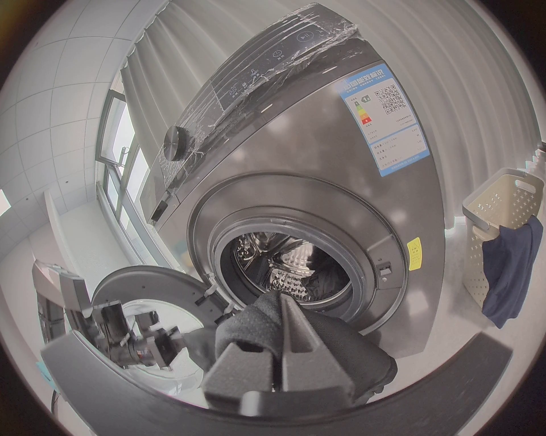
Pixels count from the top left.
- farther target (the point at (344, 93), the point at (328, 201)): the point at (328, 201)
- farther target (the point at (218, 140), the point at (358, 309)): the point at (358, 309)
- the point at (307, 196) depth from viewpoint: 0.182 m
